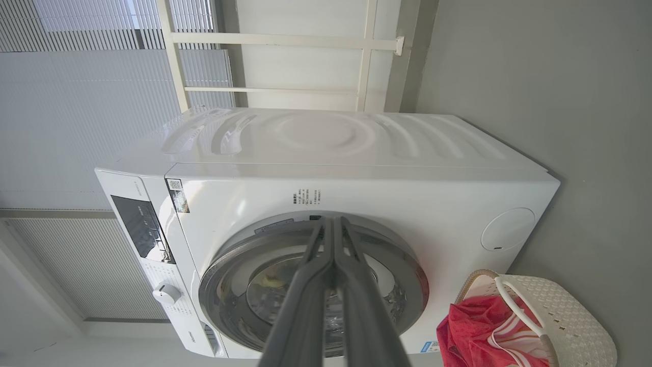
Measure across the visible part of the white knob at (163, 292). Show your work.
Actual span ≈ 5.2 cm
Endpoints: (156, 286), (175, 301)
Apparent span = sqrt((175 - 156)^2 + (301 - 286)^2) = 24 px
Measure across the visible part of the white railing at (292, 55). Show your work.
Actual span ≈ 77.2 cm
Endpoints: (167, 55), (370, 55)
Apparent span = 370 - 167 = 203 px
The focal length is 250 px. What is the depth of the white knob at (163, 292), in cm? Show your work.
Depth = focal length * actual span / apparent span = 250 * 5.2 / 24 = 54.2 cm
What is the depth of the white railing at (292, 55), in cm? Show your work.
Depth = focal length * actual span / apparent span = 250 * 77.2 / 203 = 95.1 cm
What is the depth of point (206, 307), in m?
0.456
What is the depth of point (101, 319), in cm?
180.5
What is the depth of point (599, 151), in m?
0.355
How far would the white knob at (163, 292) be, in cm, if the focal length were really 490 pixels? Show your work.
Depth = focal length * actual span / apparent span = 490 * 5.2 / 24 = 106.2 cm
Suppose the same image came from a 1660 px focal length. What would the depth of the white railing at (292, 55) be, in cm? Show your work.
Depth = focal length * actual span / apparent span = 1660 * 77.2 / 203 = 631.3 cm
